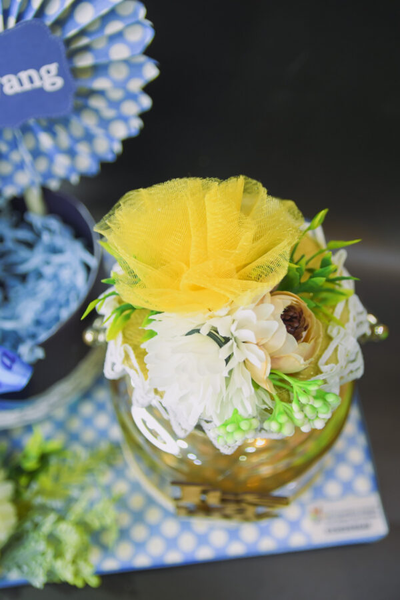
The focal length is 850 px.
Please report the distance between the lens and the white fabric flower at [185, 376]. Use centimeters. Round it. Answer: 30 centimeters.
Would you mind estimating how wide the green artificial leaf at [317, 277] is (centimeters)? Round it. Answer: 3 centimeters.
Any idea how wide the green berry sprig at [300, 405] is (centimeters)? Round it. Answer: 3 centimeters.
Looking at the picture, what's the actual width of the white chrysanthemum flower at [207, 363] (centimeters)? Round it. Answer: 5 centimeters.
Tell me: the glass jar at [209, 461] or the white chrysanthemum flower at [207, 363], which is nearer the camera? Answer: The white chrysanthemum flower.
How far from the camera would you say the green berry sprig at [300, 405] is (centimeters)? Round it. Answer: 31 centimeters.
